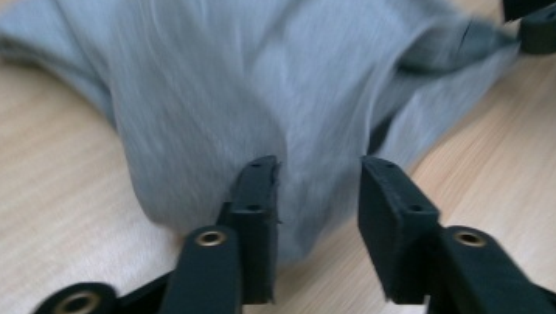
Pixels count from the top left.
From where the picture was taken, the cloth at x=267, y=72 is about 0.167 m away.
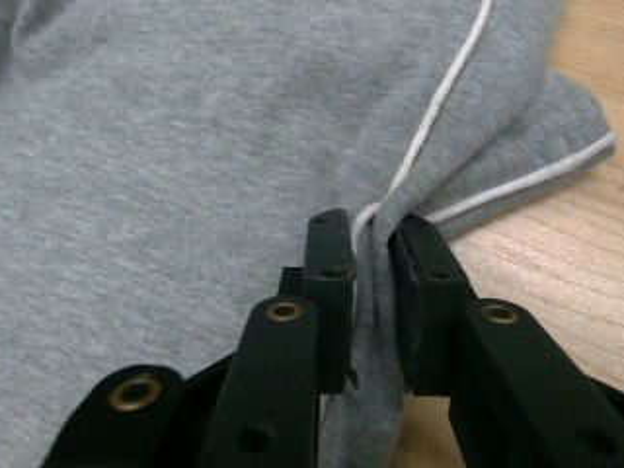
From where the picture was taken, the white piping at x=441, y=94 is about 0.108 m away.
